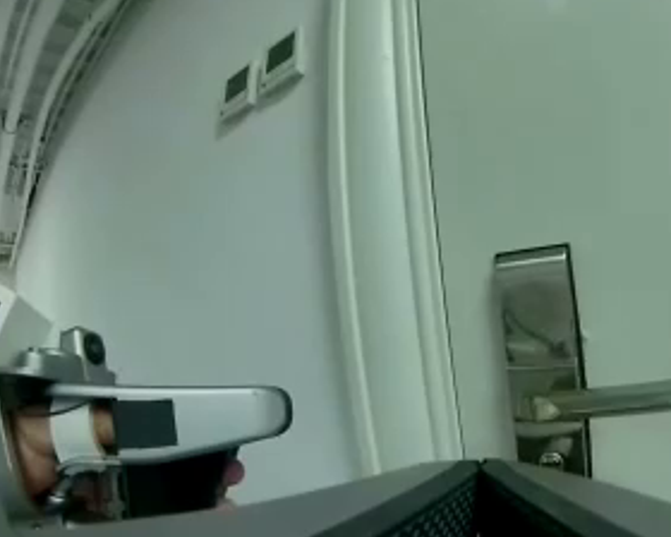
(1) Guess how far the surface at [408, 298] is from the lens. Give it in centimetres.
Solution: 36
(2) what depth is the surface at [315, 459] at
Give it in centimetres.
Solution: 46
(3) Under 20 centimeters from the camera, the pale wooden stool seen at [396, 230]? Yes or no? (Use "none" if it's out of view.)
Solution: none
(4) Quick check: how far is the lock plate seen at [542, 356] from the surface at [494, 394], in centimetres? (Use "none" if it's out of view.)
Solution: 6
